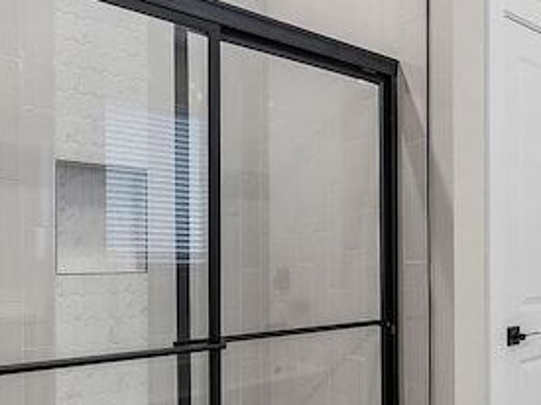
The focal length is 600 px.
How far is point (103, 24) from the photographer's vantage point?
1.64 metres

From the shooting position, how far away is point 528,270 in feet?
7.03

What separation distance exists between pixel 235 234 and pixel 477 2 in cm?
113

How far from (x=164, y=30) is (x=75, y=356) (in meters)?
0.85

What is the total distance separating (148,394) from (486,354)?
3.58 ft

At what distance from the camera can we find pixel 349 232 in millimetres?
2023

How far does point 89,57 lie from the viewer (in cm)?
169

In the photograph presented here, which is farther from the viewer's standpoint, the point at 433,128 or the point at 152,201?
the point at 433,128

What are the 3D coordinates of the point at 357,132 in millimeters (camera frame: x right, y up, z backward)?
(303, 236, -2063)

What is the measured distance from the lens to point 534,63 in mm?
2230

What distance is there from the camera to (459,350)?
1840mm

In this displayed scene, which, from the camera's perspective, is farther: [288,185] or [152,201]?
[288,185]

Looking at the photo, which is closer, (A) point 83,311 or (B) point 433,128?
(A) point 83,311

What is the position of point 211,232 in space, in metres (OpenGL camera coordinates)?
(-0.15, -0.09, -1.66)

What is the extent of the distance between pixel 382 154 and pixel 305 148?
0.28 meters

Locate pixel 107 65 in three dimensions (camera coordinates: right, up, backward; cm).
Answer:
(-41, 35, -168)

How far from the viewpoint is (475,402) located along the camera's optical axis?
1.87 metres

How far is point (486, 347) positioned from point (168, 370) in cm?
104

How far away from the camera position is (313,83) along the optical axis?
199 cm

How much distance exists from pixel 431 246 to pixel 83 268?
106 cm

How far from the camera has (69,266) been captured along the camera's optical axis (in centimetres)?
168
